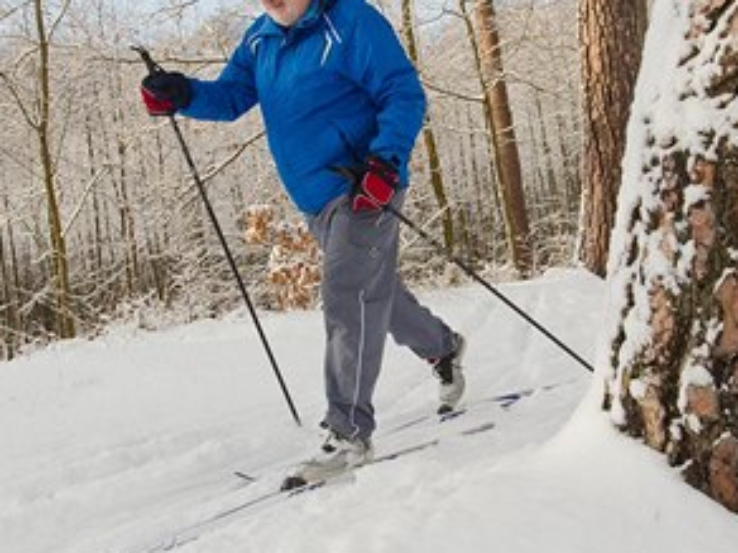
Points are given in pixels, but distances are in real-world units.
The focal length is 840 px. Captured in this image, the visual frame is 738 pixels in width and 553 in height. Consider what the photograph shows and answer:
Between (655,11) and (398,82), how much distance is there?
3.79 ft

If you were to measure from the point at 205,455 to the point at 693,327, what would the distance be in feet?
7.13

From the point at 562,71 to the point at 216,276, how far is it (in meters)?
9.45

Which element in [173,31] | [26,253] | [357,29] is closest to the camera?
[357,29]

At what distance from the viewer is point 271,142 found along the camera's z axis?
3147mm

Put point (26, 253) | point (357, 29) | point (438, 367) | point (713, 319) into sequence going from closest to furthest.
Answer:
point (713, 319) < point (357, 29) < point (438, 367) < point (26, 253)

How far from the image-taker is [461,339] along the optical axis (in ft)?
12.6

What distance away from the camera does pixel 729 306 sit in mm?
1808

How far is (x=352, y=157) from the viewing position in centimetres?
308

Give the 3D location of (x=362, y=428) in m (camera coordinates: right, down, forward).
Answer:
(-0.03, 0.55, 3.07)

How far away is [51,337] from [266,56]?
11.8 metres

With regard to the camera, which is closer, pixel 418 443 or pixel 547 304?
pixel 418 443

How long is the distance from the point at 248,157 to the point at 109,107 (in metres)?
17.2

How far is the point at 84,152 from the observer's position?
101 feet

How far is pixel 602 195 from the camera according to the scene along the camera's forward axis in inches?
248

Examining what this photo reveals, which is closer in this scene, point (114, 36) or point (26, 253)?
point (114, 36)

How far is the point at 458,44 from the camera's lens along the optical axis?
48.6ft

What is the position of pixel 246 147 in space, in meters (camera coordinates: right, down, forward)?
(-1.57, -1.66, 10.60)

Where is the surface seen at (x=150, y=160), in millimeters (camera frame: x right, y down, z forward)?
(-4749, -2533, 17930)

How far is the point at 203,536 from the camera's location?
232 centimetres

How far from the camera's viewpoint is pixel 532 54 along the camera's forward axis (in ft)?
45.0

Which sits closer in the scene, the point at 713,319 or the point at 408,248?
the point at 713,319

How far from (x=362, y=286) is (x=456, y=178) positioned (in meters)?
42.7
